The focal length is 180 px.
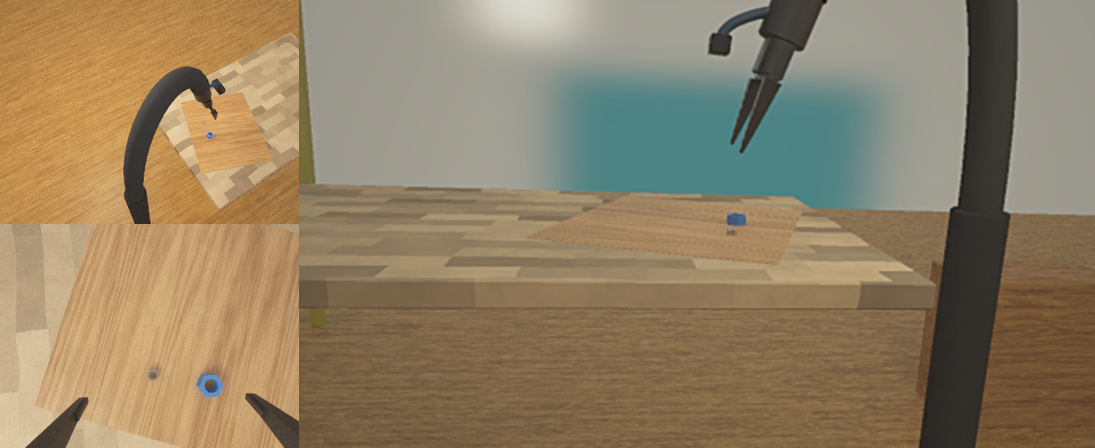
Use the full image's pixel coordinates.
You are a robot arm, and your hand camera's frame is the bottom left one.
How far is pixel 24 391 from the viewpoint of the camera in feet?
0.72

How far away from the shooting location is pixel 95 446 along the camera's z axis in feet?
0.71

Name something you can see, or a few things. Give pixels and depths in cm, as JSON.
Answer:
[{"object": "nut", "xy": [154, 377], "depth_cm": 21.8}]

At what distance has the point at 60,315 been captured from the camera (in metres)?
0.23

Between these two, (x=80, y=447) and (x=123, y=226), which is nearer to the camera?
(x=80, y=447)

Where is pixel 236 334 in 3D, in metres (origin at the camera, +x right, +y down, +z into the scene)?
(0.112, -0.001, 0.231)

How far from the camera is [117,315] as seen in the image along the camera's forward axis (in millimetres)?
230

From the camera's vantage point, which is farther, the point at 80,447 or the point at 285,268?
the point at 285,268

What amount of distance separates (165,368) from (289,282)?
0.659 feet

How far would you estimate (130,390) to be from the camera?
0.732 ft

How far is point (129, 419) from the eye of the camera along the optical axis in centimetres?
22.1

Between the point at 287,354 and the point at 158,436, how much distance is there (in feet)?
0.64

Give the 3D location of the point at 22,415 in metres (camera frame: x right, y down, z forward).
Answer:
(-0.155, 0.098, 0.219)

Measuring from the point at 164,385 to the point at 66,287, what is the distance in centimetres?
17.7

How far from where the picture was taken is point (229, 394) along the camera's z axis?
22.5 centimetres

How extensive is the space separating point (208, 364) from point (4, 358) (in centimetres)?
25.6

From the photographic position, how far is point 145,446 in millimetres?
219
